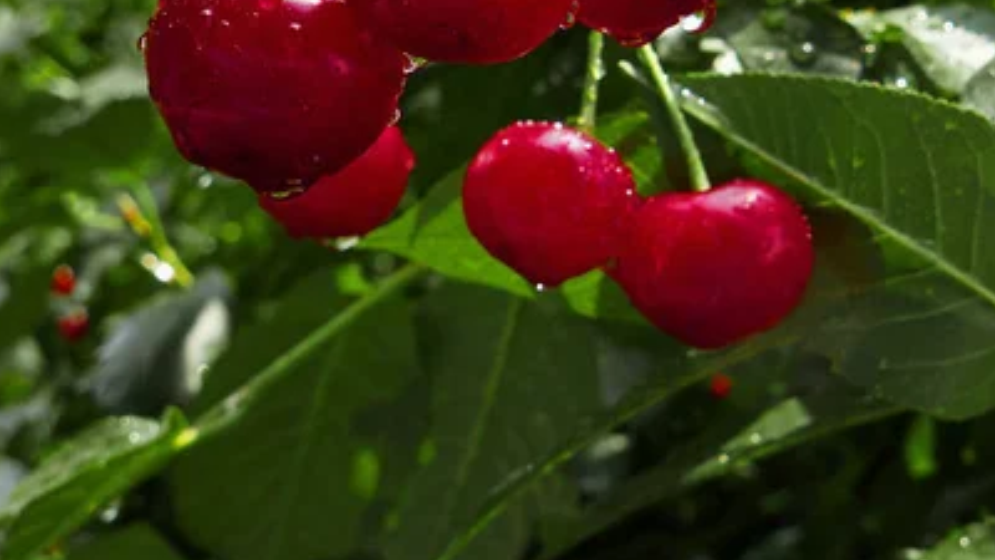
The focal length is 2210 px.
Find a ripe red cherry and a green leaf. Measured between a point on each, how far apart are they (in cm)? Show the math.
Ripe red cherry: at (267, 75), depth: about 17.0 cm
Green leaf: at (931, 235), depth: about 21.8 cm
Offset in the image plane: about 6.2 cm
Depth offset = 21.8 - 17.0 = 4.8 cm
Straight-line distance = sqrt(offset in the image plane^2 + depth offset^2) = sqrt(6.2^2 + 4.8^2) = 7.8 cm
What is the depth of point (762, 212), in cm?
20.4
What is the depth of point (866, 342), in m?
0.220
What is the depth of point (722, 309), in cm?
20.0
